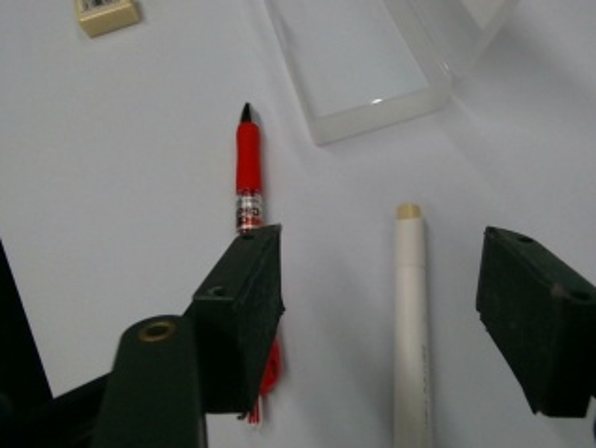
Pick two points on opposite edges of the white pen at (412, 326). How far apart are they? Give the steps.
Actual size: about 1.3 cm
Edges: (394, 326), (428, 326)
Size in pixels = 428 - 394 = 34 px
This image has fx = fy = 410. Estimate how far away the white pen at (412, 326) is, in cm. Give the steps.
Depth = focal length * actual size / size in pixels = 410 * 1.3 / 34 = 15.7 cm
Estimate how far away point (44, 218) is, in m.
0.20
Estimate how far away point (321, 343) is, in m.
0.16
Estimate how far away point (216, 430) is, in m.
0.15
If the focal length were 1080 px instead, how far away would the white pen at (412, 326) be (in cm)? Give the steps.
Depth = focal length * actual size / size in pixels = 1080 * 1.3 / 34 = 41.3 cm
